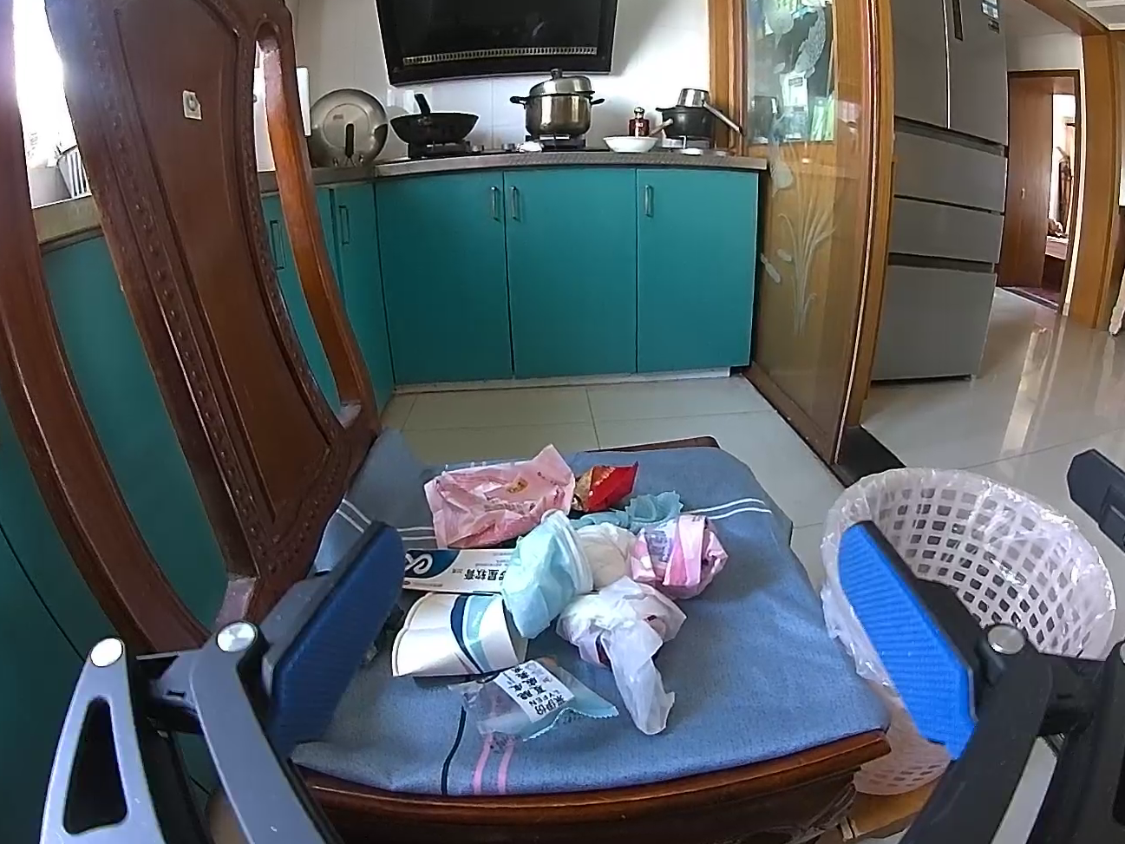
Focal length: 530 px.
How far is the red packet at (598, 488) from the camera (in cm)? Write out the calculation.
Real size ≈ 5.5 cm
Endpoints: (575, 489), (633, 488)
Apparent size = √((633 - 575)² + (489 - 488)²) = 58 px
Depth = focal length × real size / apparent size = 530 × 5.5 / 58 = 50.3 cm
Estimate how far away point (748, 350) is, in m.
1.922
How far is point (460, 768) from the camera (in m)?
0.242
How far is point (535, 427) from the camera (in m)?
1.591
